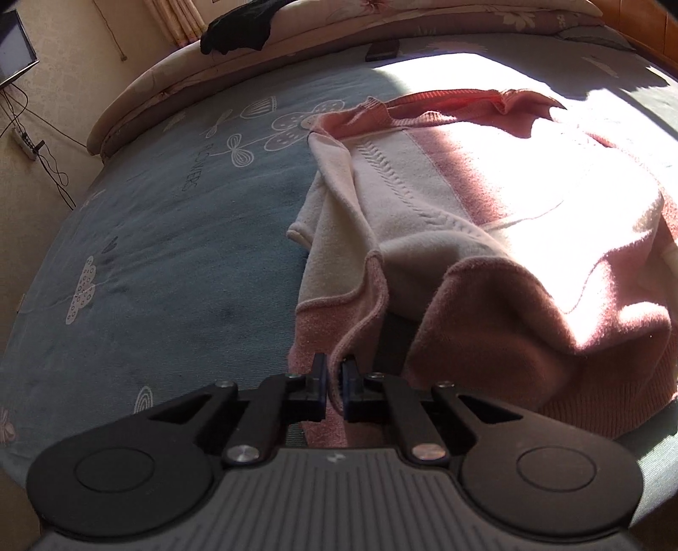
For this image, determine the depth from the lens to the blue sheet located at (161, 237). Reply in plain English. 387 mm, roughly.
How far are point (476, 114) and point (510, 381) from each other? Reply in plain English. 354 mm
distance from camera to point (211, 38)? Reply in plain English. Roughly 592 mm.
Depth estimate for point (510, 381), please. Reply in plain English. The camera is 143 mm from point (510, 381).
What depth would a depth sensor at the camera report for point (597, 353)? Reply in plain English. About 143 mm.
